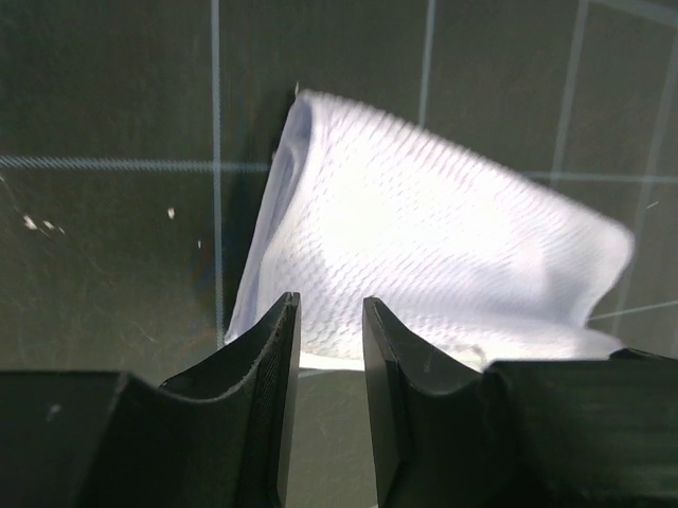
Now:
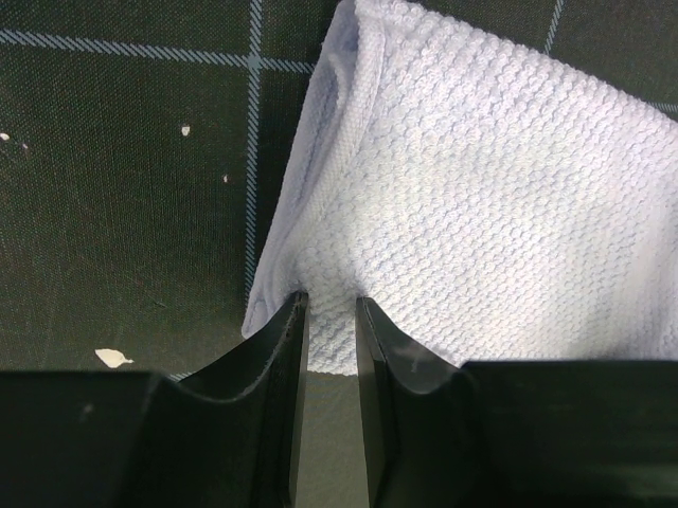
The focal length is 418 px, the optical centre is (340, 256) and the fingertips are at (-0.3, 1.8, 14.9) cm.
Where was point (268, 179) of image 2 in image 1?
[230, 243]
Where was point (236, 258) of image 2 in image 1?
[209, 302]
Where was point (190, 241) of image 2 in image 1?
[175, 290]
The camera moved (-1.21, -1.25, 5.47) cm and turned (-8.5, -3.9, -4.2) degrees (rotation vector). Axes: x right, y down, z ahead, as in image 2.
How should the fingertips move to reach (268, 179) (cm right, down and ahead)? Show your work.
Same point in image 1: (230, 243)
Lens distortion: small
Corrected for the turn = (230, 243) rotated by (8.5, 3.9, 4.2) degrees = (262, 174)
Shift in x = 262 - 268 = -6 px, too small to triangulate
Estimated depth: about 13.4 cm
Right of the camera = (x - centre x) * depth / focal length = (268 - 340) * 13.4 / 418 = -2.3 cm
Down from the camera = (y - centre y) * depth / focal length = (179 - 256) * 13.4 / 418 = -2.5 cm
From the fingertips = (right, down, depth) - fingertips = (-2.3, -2.5, 13.4) - (-0.3, 1.8, 14.9) = (-2.0, -4.3, -1.5) cm
Between the fingers? no
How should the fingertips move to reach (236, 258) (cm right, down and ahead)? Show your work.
Same point in image 1: (209, 302)
Lens distortion: small
Corrected for the turn = (209, 302) rotated by (8.5, 3.9, 4.2) degrees = (239, 231)
Shift in y = 231 - 258 = -27 px
Pixels from centre = 231 - 256 = -25 px
Depth = (focal length * move down - pixels from centre * move ahead) / shift = (418 * (-1.25) - (-25) * 5.47) / (-27) = (-522.5 - (-136.75)) / (-27) = -385.75 / (-27) = 14.3 cm
Right of the camera = (x - centre x) * depth / focal length = (236 - 340) * 14.3 / 418 = -3.6 cm
Down from the camera = (y - centre y) * depth / focal length = (258 - 256) * 14.3 / 418 = 0.1 cm
From the fingertips = (right, down, depth) - fingertips = (-3.6, 0.1, 14.3) - (-0.3, 1.8, 14.9) = (-3.3, -1.7, -0.6) cm
Between the fingers? maybe
